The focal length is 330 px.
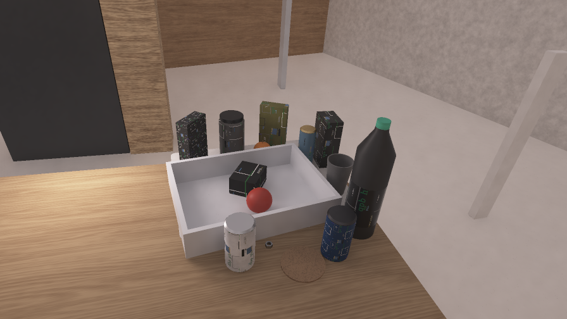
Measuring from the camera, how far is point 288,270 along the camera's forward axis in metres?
0.731

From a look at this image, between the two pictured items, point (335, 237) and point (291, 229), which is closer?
point (335, 237)

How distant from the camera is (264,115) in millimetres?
1098

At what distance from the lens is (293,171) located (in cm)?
106.8

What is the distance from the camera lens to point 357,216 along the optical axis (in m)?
0.798

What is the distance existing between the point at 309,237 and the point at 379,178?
0.233 metres

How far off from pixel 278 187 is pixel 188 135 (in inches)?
11.88

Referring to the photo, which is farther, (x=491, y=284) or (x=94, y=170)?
(x=491, y=284)

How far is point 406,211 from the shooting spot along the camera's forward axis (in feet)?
6.828

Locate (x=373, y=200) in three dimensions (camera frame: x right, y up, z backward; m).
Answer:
(0.210, -0.095, -0.766)

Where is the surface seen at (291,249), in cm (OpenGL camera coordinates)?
(1.9, -21.3, -78.5)

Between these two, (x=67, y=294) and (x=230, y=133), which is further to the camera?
(x=230, y=133)

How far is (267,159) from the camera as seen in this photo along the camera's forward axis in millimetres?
1058

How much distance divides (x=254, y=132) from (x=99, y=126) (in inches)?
45.92

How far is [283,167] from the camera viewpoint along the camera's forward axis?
108.3 centimetres

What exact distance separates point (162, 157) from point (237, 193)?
5.440ft

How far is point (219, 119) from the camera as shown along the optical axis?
3.463ft
